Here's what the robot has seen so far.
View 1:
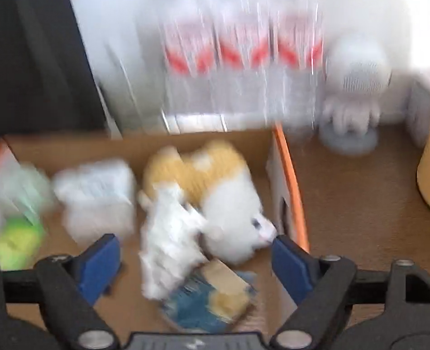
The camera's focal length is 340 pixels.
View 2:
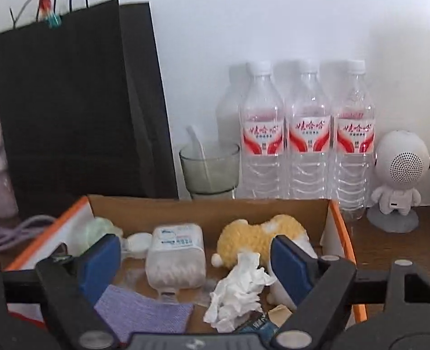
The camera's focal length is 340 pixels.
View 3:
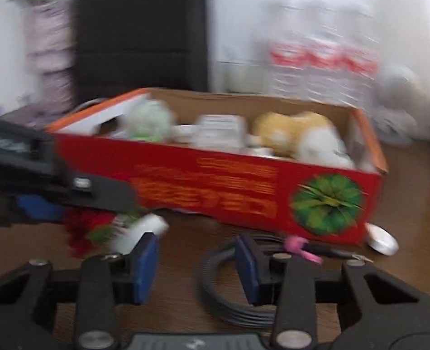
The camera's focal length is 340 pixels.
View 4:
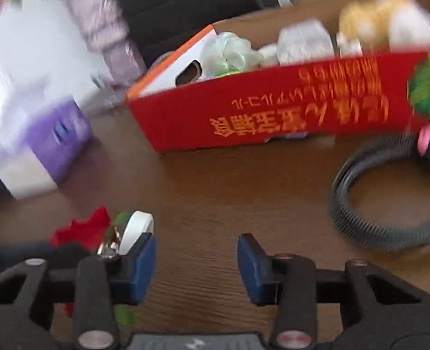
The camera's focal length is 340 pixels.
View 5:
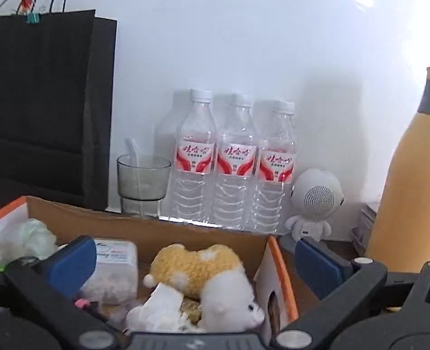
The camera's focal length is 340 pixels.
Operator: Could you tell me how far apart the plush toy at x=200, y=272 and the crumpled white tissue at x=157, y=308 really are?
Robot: ~7.0 cm
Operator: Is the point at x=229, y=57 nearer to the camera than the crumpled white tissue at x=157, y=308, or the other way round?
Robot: the crumpled white tissue at x=157, y=308
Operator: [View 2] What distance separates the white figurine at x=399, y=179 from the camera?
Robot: ~40.4 cm
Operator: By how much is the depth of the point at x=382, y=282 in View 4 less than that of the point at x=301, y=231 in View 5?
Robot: 43.9 cm
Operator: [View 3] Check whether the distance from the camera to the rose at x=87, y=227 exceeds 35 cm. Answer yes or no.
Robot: no
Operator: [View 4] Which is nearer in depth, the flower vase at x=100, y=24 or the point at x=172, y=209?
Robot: the point at x=172, y=209
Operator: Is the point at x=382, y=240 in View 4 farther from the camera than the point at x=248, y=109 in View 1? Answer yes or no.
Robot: no
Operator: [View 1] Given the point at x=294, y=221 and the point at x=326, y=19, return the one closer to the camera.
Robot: the point at x=294, y=221
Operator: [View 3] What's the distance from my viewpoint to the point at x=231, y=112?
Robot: ~48.7 cm
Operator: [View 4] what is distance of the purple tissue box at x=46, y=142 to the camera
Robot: ~40.7 cm
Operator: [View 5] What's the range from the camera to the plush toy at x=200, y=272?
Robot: ~35.2 cm
